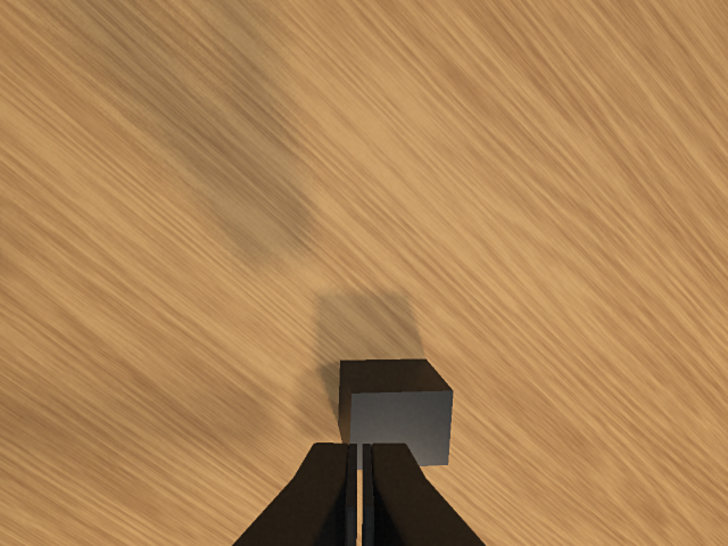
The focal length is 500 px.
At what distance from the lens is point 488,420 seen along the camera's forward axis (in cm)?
17.2

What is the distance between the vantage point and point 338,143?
0.149 metres

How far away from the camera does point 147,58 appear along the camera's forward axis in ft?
0.450

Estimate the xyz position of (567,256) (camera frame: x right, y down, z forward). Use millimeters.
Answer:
(67, -5, 167)

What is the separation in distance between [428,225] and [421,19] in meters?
0.060

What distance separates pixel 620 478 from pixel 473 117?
0.140 m

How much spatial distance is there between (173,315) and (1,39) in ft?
0.278

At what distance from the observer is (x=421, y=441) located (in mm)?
139

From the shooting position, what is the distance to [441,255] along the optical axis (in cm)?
16.0

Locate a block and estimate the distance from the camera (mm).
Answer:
(396,407), 137 mm

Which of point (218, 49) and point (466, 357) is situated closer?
point (218, 49)

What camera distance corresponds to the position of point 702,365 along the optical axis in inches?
7.19

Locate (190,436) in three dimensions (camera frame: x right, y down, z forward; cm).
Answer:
(-5.4, 5.1, 15.6)

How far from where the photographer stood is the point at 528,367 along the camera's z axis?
17.1 cm

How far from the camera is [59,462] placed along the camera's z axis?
151mm

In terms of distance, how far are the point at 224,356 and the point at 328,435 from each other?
0.042 meters

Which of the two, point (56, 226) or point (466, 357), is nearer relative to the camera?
point (56, 226)
